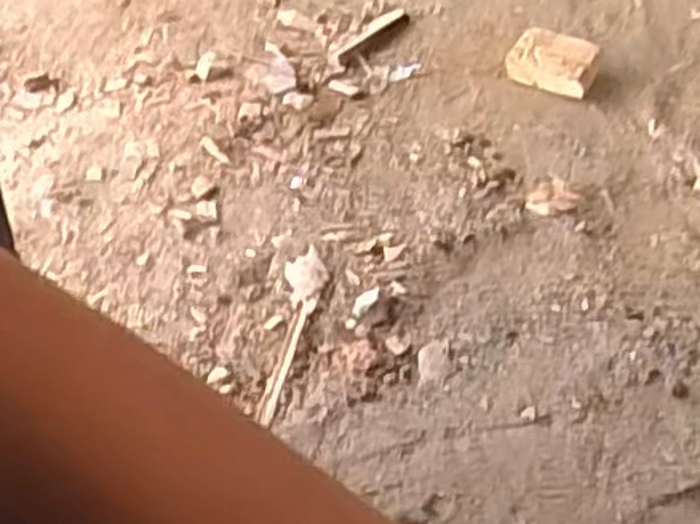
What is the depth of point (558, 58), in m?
0.78
